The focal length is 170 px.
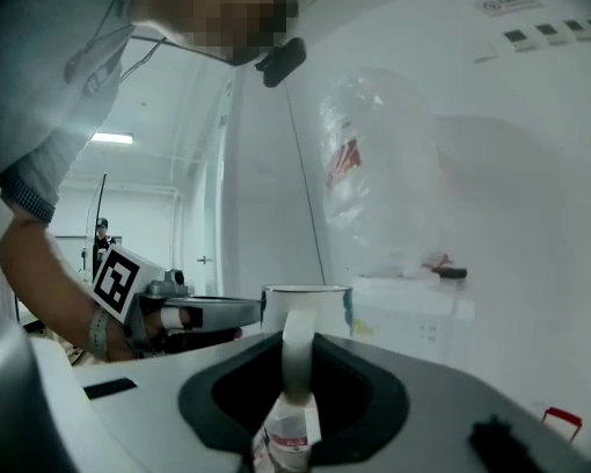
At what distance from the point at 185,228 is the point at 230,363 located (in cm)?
454.8

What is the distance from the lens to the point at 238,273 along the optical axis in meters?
0.759

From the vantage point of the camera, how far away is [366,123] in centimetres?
27.8

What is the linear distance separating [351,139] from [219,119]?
3.472 feet

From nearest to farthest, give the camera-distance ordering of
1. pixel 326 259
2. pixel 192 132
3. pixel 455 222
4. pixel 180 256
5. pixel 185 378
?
1. pixel 185 378
2. pixel 455 222
3. pixel 326 259
4. pixel 192 132
5. pixel 180 256

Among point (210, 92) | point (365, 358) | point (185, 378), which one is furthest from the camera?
point (210, 92)

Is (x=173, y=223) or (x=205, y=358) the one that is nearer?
(x=205, y=358)

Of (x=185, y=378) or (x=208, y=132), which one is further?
(x=208, y=132)

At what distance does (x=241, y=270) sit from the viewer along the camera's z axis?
77.0cm

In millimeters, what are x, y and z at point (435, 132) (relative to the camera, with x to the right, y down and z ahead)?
(256, -195, 245)

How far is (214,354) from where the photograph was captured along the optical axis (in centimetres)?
6.9

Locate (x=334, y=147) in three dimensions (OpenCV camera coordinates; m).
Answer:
(0.081, -0.187, 0.341)

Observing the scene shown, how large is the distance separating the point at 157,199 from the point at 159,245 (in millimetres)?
1160

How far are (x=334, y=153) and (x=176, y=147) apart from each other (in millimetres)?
4180

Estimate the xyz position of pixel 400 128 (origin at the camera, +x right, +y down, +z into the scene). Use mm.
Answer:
(178, -188, 247)

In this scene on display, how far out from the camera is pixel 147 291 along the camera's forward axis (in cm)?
13.1

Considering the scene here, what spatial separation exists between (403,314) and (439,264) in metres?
0.113

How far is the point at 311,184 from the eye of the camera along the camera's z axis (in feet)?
2.382

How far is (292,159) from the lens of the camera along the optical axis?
2.777 feet

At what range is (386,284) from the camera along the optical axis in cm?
26.0

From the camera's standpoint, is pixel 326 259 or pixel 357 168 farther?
pixel 326 259

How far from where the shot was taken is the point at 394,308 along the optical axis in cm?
20.7

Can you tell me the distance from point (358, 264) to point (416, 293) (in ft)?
0.406
